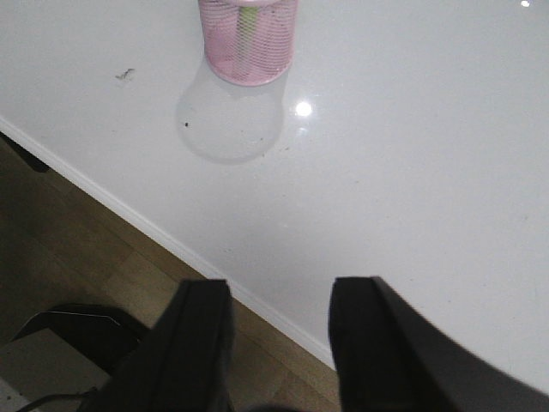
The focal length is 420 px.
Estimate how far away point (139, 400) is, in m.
0.072
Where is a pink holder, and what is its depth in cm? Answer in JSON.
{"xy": [249, 33], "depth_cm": 31.8}
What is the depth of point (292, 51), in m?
0.382
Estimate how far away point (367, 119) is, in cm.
37.3
